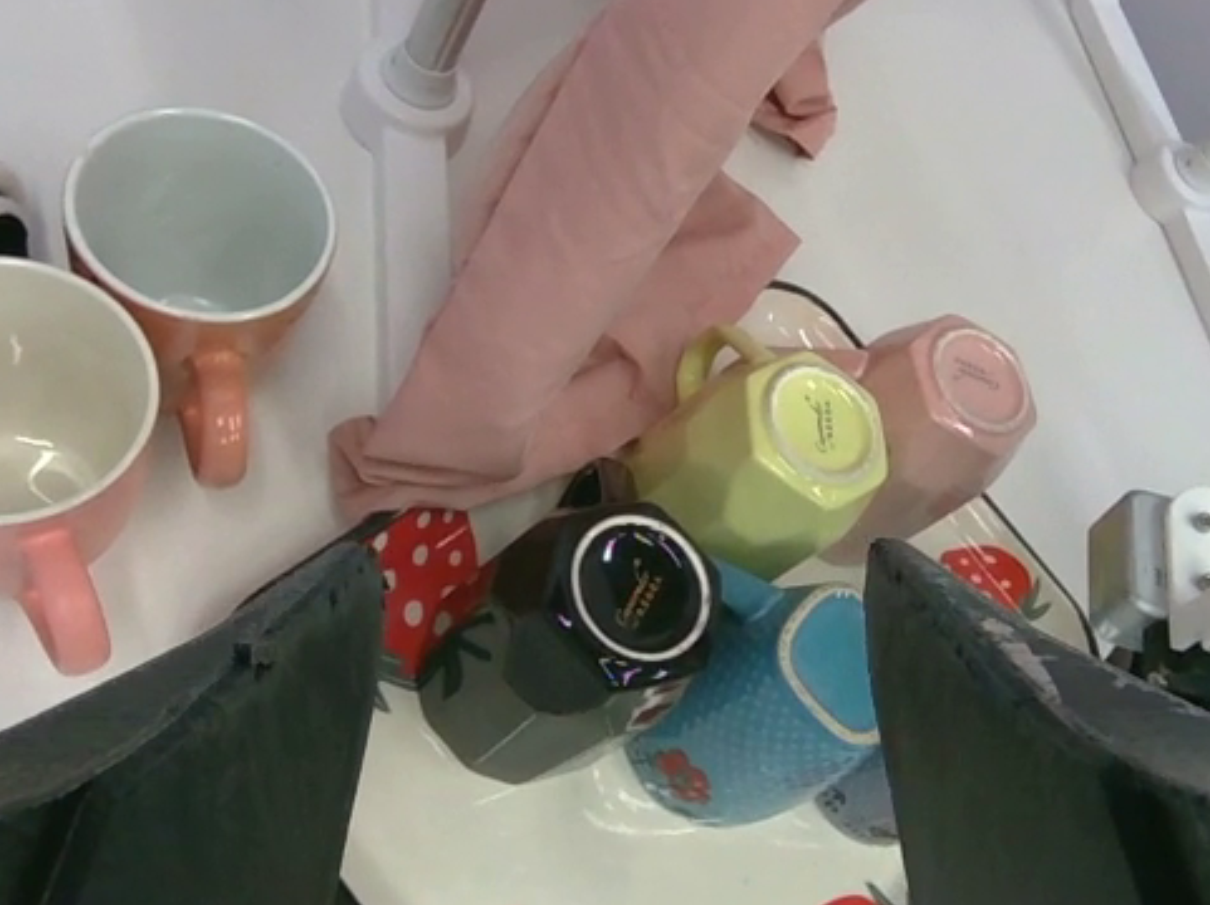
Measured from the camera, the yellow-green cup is 37.5 cm away.
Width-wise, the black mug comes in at 7.0 cm.
